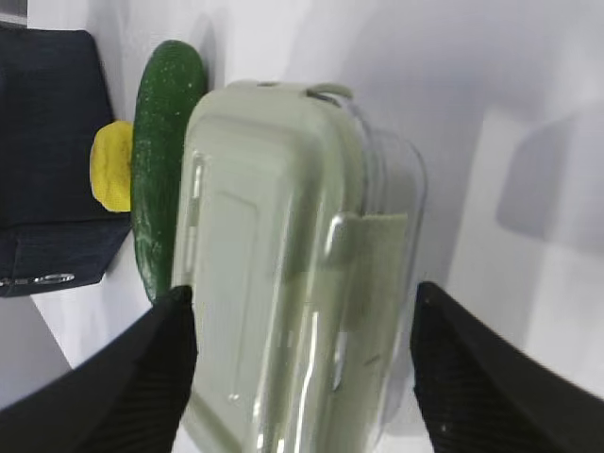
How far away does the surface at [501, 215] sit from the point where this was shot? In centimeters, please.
About 15.1 centimeters.
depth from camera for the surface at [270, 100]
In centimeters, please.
About 14.9 centimeters.
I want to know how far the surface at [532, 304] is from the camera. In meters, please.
About 0.144 meters.
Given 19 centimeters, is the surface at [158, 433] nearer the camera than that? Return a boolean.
True
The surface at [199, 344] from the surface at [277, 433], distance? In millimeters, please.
About 51 millimeters.
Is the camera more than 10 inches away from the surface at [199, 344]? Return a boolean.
False
